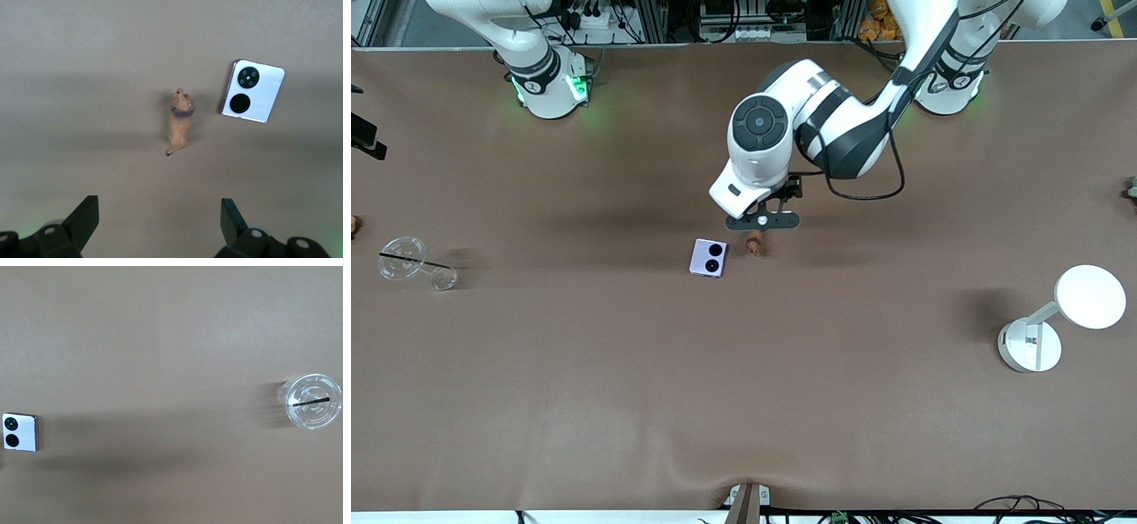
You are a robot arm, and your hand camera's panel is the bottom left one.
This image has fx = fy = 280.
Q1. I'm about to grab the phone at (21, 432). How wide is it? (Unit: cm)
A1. Best guess: 8.2 centimetres.

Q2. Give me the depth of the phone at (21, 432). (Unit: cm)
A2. The depth is 63.8 centimetres.

